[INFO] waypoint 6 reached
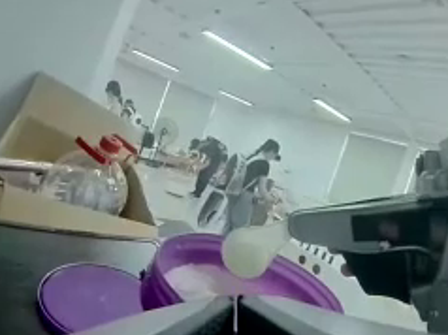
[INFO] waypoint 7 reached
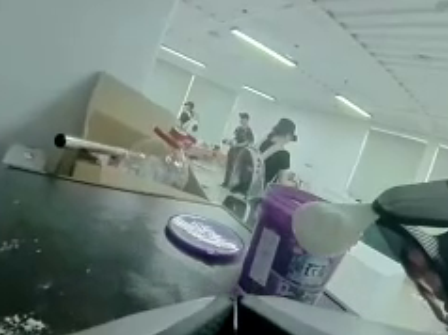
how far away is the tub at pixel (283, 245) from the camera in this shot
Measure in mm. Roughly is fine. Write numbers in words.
Three hundred eighty-two millimetres.
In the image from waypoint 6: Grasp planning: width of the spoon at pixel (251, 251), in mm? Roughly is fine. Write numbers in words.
Fifty-four millimetres.
